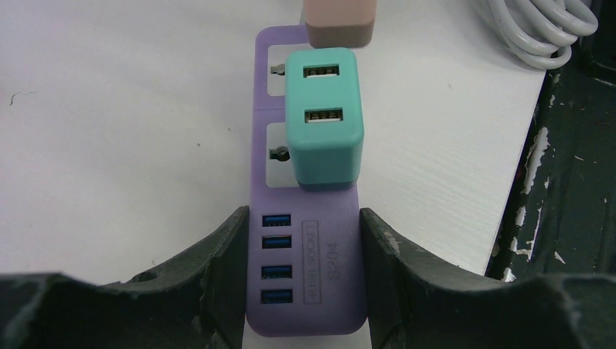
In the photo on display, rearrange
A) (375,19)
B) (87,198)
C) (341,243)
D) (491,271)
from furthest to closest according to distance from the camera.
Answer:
(375,19) → (87,198) → (491,271) → (341,243)

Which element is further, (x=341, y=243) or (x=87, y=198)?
(x=87, y=198)

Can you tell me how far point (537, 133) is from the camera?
0.607 ft

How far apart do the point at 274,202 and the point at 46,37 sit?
0.780ft

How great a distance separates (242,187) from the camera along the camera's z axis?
7.00 inches

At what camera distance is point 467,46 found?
8.46 inches

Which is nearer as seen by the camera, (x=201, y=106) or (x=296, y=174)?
(x=296, y=174)

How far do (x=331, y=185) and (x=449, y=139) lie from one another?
0.305 feet

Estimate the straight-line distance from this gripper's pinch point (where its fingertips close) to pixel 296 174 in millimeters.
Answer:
37

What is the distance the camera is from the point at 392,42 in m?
0.219

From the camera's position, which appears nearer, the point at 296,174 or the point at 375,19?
the point at 296,174

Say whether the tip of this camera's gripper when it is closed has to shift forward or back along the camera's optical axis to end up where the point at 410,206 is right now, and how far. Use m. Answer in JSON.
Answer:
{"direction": "forward", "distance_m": 0.021}

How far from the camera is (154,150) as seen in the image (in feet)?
0.623

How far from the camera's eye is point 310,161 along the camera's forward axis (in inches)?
4.21

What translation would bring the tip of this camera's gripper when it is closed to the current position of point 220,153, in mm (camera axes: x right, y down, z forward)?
(-53, -32, 38)

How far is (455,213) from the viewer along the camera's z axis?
16.7 centimetres

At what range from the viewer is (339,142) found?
0.098 m

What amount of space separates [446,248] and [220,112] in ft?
0.506

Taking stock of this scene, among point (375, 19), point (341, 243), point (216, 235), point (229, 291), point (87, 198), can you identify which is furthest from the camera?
point (375, 19)

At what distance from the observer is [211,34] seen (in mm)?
229

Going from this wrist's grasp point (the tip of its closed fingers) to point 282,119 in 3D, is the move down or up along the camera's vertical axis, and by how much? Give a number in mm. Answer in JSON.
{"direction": "up", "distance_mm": 46}

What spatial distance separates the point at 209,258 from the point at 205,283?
0.050ft

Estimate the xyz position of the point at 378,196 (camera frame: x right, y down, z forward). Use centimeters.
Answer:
(3.6, 1.2, 17.3)

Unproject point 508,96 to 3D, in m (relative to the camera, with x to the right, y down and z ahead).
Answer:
(0.124, -0.050, 0.197)

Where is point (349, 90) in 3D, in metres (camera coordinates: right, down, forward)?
(0.012, -0.028, 0.103)

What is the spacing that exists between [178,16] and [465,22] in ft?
0.700

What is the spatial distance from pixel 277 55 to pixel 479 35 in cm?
14.9
